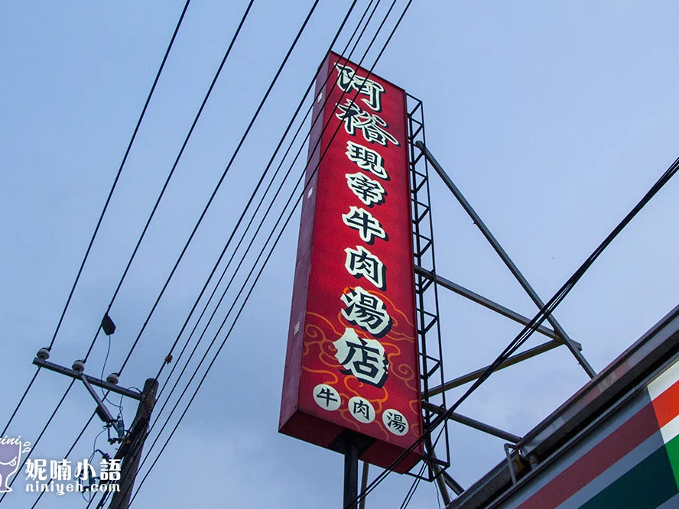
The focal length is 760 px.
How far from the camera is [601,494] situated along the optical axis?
5137 millimetres

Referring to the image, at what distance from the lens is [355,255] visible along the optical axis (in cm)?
1032

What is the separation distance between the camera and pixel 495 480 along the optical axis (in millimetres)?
6393

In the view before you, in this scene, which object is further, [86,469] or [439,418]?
[86,469]

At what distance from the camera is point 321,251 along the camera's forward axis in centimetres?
1008

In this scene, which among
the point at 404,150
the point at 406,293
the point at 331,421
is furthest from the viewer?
the point at 404,150

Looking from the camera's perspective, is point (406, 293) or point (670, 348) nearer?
point (670, 348)

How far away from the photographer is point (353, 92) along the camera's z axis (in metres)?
13.2

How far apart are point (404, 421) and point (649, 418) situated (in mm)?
4260

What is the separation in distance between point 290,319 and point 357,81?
529cm

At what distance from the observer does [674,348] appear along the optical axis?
5274mm

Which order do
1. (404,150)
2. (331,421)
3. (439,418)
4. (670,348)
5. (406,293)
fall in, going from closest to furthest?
(670,348) → (439,418) → (331,421) → (406,293) → (404,150)

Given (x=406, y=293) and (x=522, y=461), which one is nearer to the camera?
(x=522, y=461)

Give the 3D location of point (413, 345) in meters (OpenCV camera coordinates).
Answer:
(0.97, 1.19, 9.94)

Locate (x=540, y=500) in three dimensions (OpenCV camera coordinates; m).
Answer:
(1.50, 1.84, 5.63)

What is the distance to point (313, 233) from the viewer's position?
402 inches

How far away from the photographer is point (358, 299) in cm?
984

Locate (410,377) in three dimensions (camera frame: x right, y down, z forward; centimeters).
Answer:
(90, 154, 954)

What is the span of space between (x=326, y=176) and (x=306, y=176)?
2.49 feet

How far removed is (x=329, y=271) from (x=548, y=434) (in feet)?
14.6

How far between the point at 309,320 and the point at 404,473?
2.15m

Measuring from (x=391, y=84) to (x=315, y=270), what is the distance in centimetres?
572

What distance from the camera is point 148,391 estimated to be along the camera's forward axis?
11003 millimetres
